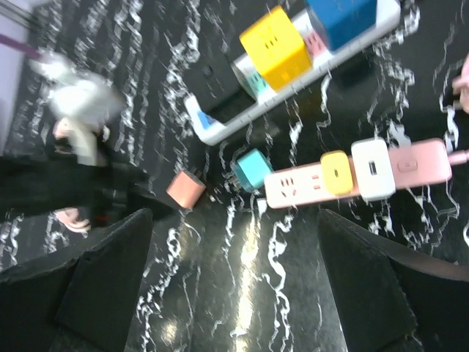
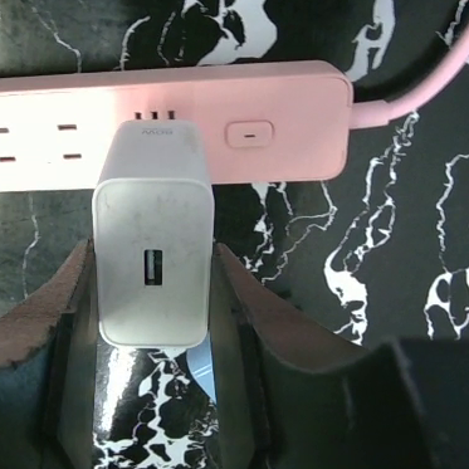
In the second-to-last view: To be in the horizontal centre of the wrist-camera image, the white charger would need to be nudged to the left.
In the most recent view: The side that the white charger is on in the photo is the left.
